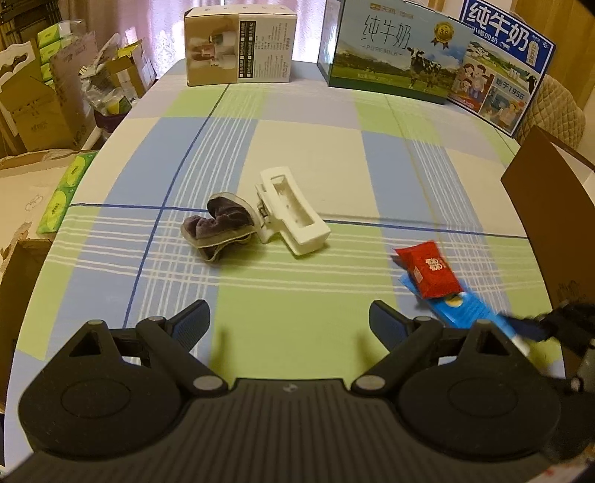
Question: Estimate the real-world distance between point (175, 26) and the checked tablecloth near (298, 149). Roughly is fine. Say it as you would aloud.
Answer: One hundred thirty-two centimetres

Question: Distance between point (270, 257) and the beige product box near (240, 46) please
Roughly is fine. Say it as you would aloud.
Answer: Thirty-six centimetres

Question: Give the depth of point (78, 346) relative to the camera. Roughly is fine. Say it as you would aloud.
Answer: Seven centimetres

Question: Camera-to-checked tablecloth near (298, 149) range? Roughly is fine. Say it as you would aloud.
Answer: Thirty-three centimetres

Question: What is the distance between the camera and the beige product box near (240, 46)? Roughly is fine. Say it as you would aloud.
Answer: Thirty-seven centimetres

